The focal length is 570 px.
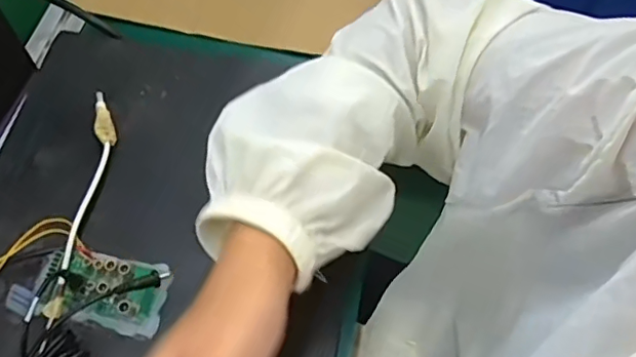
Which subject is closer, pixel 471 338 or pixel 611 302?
pixel 611 302

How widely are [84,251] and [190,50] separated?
0.214 m

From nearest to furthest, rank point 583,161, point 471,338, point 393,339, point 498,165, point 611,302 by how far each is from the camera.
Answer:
point 611,302, point 583,161, point 498,165, point 471,338, point 393,339

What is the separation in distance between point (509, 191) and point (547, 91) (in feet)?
0.207

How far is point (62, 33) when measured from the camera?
53.9 cm

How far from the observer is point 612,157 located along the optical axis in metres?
0.274

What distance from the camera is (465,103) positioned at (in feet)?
1.151

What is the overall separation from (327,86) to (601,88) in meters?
0.148

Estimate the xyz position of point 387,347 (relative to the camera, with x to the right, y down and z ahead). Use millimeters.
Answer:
(60, 146, 496)

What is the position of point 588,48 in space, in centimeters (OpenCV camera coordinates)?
(13.6, -6.5, 28.8)

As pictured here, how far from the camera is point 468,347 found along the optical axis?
15.94 inches

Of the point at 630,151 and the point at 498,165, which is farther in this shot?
the point at 498,165

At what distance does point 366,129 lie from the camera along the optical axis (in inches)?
13.61

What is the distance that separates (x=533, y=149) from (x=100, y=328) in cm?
31.1

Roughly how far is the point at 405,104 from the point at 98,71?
0.287 metres

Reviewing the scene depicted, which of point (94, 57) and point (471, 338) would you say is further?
point (94, 57)

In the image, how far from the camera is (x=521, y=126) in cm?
31.7

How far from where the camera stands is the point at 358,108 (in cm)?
34.0

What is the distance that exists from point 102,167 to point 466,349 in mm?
310

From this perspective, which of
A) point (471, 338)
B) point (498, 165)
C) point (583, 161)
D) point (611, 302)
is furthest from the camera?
point (471, 338)

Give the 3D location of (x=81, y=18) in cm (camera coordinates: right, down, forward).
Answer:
(-22.2, -14.9, 53.6)

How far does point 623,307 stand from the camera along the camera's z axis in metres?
0.256

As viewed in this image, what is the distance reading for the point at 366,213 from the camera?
340 mm
